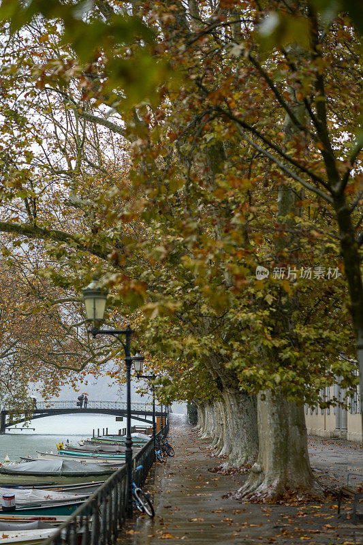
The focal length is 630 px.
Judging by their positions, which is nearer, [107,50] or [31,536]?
[107,50]

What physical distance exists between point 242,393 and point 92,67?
15.2m

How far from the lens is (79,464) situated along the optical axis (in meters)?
29.3

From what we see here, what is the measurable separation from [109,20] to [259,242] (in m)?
5.28

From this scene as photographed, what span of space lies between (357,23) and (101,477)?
30.0 m

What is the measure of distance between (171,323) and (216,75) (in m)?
6.63

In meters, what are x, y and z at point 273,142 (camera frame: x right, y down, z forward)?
(2.15, -3.05, 14.73)

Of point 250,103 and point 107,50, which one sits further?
point 250,103

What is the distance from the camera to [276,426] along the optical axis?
14.1m

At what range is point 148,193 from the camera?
7086mm

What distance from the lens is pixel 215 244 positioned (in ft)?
20.0

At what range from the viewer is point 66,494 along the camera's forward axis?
21.8 metres

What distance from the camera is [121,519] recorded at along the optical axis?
1249cm

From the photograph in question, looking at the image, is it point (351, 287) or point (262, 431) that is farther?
point (262, 431)

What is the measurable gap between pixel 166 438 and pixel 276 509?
35.6 metres

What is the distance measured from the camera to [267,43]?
2396mm

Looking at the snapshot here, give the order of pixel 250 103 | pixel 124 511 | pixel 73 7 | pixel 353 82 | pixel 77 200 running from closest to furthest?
pixel 73 7, pixel 250 103, pixel 353 82, pixel 124 511, pixel 77 200

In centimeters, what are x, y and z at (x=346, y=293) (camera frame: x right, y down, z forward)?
(338, 42, 1288)

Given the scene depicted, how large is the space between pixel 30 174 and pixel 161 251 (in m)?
9.49

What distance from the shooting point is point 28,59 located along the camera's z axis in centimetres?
1364

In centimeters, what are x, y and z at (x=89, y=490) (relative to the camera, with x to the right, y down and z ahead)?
(-360, 855, 2470)

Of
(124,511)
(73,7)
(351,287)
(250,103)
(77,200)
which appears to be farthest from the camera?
(77,200)

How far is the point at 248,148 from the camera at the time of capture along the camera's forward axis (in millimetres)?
14773
